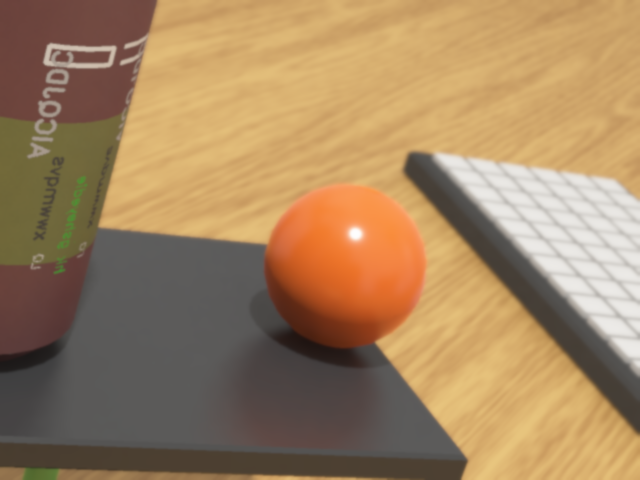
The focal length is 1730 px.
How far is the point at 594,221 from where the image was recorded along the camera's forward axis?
2.815 ft

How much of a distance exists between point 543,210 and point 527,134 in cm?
17.4

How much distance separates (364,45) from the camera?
1.098 m

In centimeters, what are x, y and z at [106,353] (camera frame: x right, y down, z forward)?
(-5.2, 2.7, 41.9)

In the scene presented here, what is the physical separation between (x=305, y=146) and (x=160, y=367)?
0.476 m

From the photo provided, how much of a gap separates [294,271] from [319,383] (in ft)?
0.095

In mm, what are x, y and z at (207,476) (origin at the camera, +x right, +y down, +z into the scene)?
(-37, 77, 564)

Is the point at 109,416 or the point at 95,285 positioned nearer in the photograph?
the point at 109,416

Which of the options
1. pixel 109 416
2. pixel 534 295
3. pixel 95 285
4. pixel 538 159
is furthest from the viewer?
pixel 538 159

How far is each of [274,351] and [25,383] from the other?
0.249 ft

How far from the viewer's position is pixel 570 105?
1110 mm

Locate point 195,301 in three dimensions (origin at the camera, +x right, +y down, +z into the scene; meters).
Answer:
(-0.033, 0.016, 0.460)

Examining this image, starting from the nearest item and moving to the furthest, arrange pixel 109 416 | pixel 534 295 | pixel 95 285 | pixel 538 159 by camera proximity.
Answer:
1. pixel 109 416
2. pixel 95 285
3. pixel 534 295
4. pixel 538 159

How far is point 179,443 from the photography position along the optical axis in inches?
15.35

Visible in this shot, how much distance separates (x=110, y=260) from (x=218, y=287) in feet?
0.099

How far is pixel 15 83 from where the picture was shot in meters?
0.361

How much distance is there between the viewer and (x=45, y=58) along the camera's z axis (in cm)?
36.1

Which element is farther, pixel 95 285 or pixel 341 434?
pixel 95 285

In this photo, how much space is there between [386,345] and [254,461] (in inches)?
11.80

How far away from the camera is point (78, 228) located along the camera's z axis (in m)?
0.390

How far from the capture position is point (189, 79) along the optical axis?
3.062 ft

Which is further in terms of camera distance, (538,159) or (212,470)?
(538,159)

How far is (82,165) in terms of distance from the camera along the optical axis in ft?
1.249
